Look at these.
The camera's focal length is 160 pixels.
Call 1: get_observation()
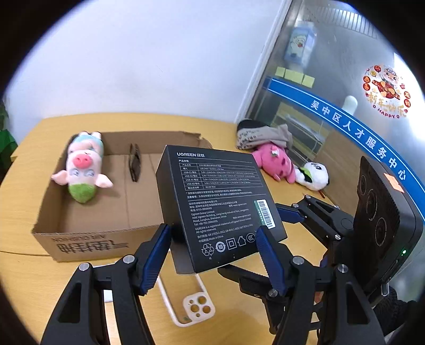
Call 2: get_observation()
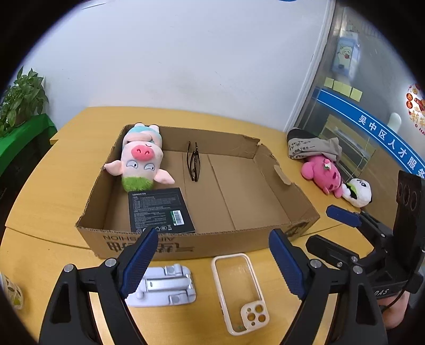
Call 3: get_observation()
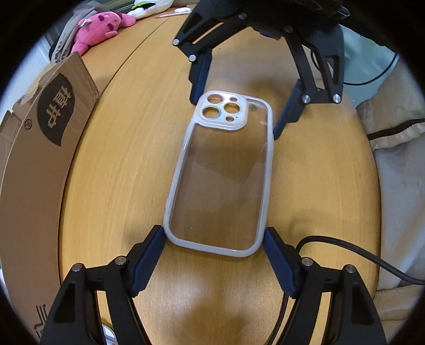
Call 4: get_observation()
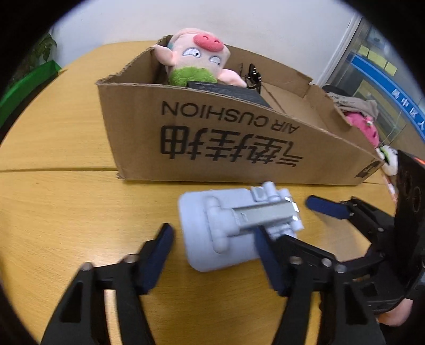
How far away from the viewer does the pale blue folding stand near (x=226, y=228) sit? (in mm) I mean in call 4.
116 millimeters.
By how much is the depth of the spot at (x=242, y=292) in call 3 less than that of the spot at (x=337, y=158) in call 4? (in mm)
46 millimeters.
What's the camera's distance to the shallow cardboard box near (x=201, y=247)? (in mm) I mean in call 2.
235 millimeters.
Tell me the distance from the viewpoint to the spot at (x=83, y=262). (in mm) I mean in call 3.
110 millimeters.
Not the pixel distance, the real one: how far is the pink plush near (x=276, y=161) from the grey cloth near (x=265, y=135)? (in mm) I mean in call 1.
180 millimeters.
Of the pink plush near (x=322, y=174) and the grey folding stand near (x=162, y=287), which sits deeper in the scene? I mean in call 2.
The pink plush.
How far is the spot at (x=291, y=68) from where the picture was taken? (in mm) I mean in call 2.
752 millimeters.
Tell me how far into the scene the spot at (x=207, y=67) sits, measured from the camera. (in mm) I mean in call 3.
127 millimeters.
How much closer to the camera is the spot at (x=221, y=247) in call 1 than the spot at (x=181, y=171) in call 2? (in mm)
316 millimeters.
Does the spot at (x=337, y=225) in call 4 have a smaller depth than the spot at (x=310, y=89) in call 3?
No.
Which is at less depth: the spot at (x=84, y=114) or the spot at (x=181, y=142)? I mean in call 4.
The spot at (x=181, y=142).
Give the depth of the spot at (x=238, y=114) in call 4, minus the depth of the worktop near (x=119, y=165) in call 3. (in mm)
-44 millimeters.
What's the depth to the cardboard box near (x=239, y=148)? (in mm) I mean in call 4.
124 millimeters.
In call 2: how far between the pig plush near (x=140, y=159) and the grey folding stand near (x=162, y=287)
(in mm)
223 millimeters.
